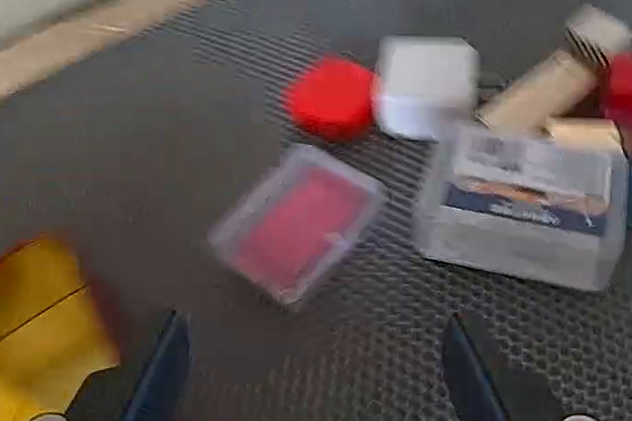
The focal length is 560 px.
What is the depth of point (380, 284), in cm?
25.2
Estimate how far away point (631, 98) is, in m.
0.264
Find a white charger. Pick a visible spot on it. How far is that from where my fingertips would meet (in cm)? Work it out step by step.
Where the fingertips would meet: pixel (313, 309), depth: about 13.1 cm
White charger: pixel (426, 81), depth: about 28.1 cm
Ahead = object depth - fingertip depth = 28.1 - 13.1 = 15.0 cm
Right of the fingertips: about 5.8 cm
Down from the fingertips: about -7.7 cm
Straight-line distance = sqrt(ahead^2 + right^2 + down^2) = sqrt(15.0^2 + 5.8^2 + (-7.7)^2) = 17.8 cm
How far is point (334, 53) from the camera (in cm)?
35.9
